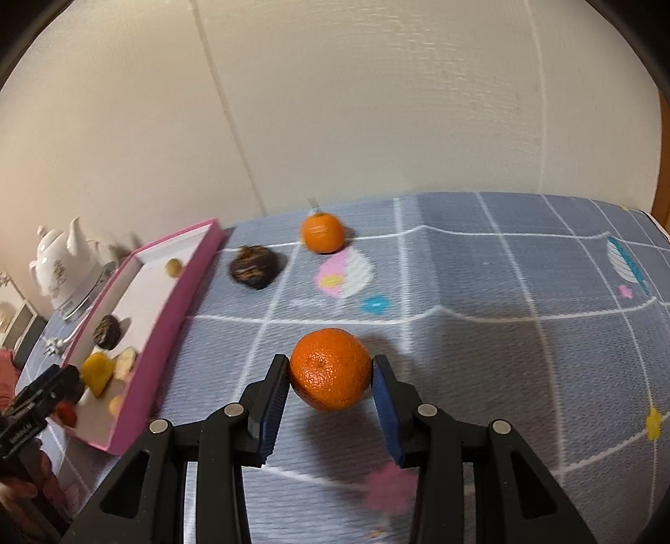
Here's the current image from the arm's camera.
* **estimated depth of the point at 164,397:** 158 mm
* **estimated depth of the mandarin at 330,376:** 102 mm
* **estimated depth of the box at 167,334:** 191 mm
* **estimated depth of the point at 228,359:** 175 mm
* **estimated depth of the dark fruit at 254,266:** 215 mm
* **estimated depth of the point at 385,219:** 262 mm
